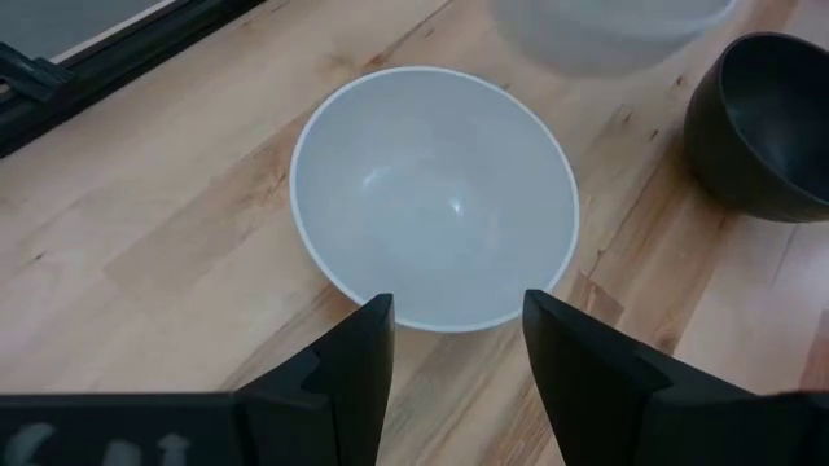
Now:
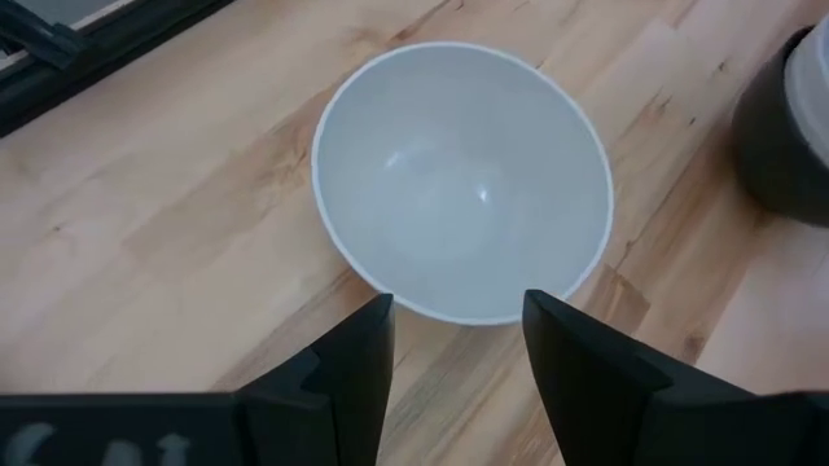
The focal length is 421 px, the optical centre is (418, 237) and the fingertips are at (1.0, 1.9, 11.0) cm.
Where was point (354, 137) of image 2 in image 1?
[331, 158]
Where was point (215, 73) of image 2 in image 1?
[195, 101]
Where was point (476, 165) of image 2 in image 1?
[448, 179]
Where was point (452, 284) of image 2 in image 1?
[432, 294]
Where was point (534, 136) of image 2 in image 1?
[502, 152]
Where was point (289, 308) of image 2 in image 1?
[271, 327]
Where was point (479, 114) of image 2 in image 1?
[450, 132]
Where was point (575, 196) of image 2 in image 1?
[543, 207]
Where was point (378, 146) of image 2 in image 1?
[355, 164]
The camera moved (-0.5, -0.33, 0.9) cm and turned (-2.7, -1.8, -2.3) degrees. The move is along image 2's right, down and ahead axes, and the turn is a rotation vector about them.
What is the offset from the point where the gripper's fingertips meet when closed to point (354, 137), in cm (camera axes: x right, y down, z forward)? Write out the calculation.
Match in image 1: (331, 158)
Lens distortion: small
Corrected for the turn = (331, 158) rotated by (2.7, 1.8, 2.3) degrees = (348, 135)
Shift in x = 348 - 354 = -6 px, too small to triangulate
Depth ~ 22.8 cm
Right of the camera = (x - centre x) * depth / focal length = (354 - 418) * 22.8 / 421 = -3.5 cm
Down from the camera = (y - centre y) * depth / focal length = (137 - 237) * 22.8 / 421 = -5.4 cm
Offset = (right, down, depth) - fingertips = (-3.5, -5.4, 22.8) - (1.0, 1.9, 11.0) = (-4.5, -7.3, 11.8) cm
If I closed now, would that point be between the fingertips? no
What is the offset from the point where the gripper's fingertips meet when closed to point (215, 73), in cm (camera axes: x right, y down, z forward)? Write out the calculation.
Match in image 1: (195, 101)
Lens distortion: small
Corrected for the turn = (195, 101) rotated by (2.7, 1.8, 2.3) degrees = (214, 72)
Shift in x = 214 - 215 = -1 px, too small to triangulate
Depth ~ 27.7 cm
Right of the camera ~ -13.5 cm
Down from the camera ~ -10.9 cm
Offset = (right, down, depth) - fingertips = (-13.5, -10.9, 27.7) - (1.0, 1.9, 11.0) = (-14.5, -12.8, 16.7) cm
If I closed now, would that point be between the fingertips? no
